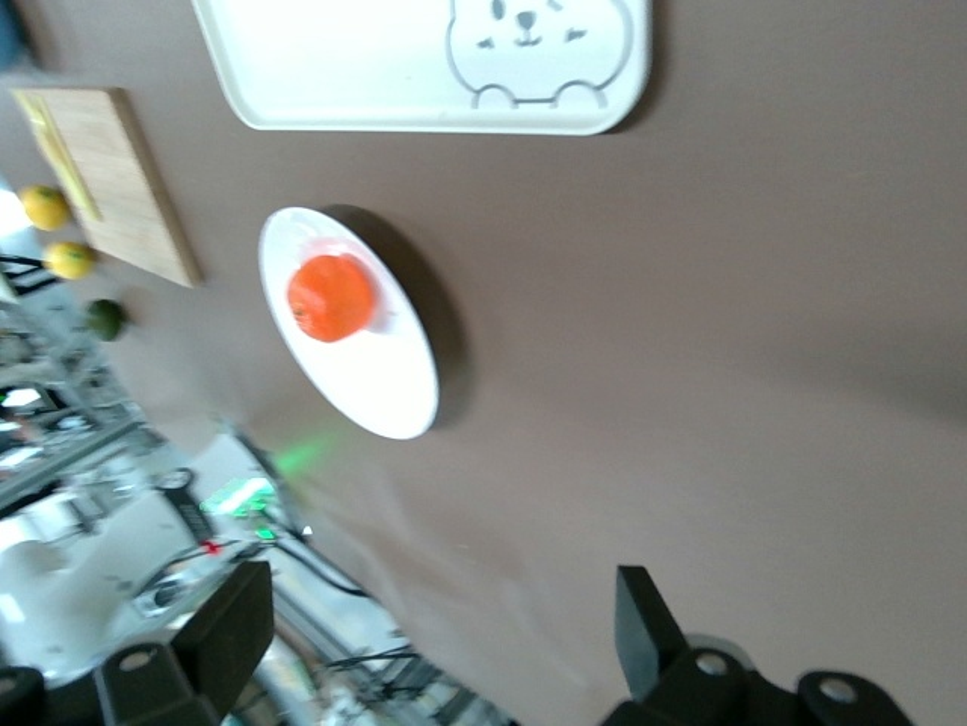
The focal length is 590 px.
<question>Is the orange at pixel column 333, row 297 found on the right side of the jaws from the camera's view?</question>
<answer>no</answer>
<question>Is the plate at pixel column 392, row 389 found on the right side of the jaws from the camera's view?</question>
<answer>no</answer>
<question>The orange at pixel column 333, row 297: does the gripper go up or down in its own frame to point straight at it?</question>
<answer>up</answer>
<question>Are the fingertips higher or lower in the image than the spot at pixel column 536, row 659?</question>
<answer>higher</answer>
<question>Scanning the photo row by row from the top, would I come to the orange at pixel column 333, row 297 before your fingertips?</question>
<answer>yes</answer>
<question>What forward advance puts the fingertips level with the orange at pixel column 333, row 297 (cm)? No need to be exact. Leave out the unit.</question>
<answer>32</answer>
